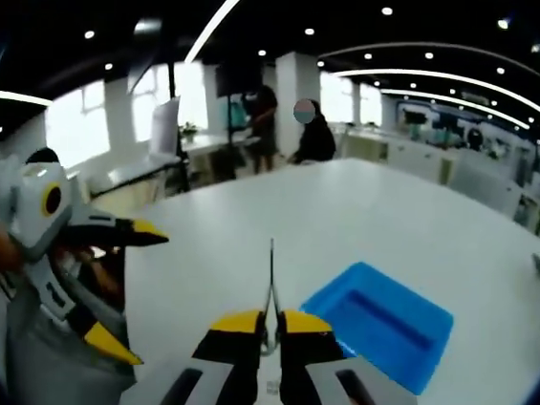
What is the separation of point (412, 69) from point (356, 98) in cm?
210.3

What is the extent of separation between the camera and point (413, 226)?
423 mm

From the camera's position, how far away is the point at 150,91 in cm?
332.7

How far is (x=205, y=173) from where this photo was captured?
294.8cm

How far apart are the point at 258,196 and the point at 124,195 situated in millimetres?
3829

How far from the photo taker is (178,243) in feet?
1.349

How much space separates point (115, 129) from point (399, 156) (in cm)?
520.2

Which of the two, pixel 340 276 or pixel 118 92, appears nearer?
pixel 340 276

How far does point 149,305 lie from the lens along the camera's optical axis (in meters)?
0.250

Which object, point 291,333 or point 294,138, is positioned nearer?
point 291,333

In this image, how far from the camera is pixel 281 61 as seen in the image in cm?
362.6

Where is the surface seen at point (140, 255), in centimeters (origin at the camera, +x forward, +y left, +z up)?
(36.6, 28.1, -11.2)

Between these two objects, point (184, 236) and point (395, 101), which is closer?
point (184, 236)

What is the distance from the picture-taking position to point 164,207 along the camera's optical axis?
1.946 feet

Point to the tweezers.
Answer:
(271, 273)

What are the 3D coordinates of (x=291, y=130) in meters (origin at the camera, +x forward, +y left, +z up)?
(4.078, -0.442, 1.525)

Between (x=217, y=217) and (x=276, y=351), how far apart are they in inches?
14.99

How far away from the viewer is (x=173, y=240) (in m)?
0.421
